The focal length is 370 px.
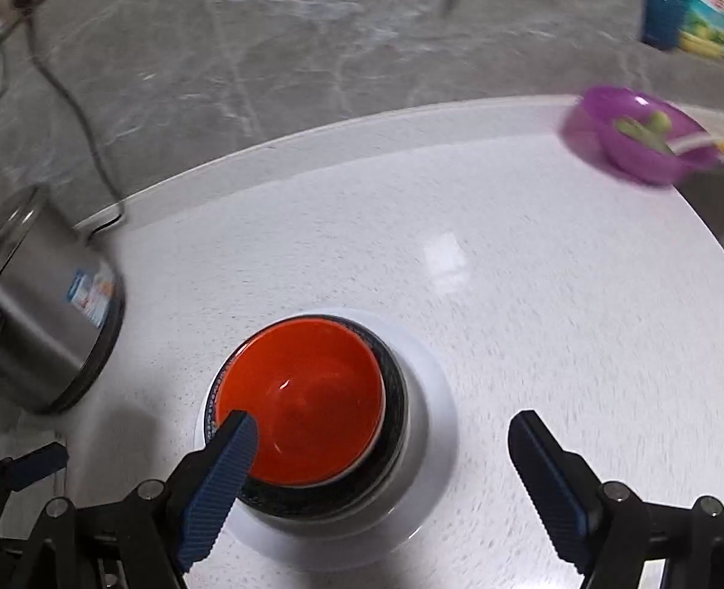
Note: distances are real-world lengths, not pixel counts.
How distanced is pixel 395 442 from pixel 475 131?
441 mm

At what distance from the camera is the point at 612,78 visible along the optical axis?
40.6 centimetres

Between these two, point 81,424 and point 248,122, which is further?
point 248,122

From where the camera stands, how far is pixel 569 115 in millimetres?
450

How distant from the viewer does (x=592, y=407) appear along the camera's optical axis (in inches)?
9.91

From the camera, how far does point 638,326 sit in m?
0.279

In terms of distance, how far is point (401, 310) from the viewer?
0.350m

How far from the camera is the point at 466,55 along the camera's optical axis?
1.318 ft

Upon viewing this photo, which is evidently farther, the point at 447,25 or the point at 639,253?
the point at 447,25

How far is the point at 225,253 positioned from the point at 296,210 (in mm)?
107

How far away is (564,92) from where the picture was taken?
436 millimetres

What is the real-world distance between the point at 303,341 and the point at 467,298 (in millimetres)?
168

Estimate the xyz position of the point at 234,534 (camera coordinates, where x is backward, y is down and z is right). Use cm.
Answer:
(-23.7, 19.0, -10.4)

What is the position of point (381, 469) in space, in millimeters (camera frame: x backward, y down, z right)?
(-212, 108, 12)

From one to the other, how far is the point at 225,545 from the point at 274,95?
51.1 cm

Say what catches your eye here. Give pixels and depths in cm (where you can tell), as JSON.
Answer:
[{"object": "purple bowl", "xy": [635, 138], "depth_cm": 34.0}, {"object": "orange bowl", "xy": [308, 399]}]

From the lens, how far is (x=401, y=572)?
21.2 cm

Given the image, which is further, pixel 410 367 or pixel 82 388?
pixel 82 388
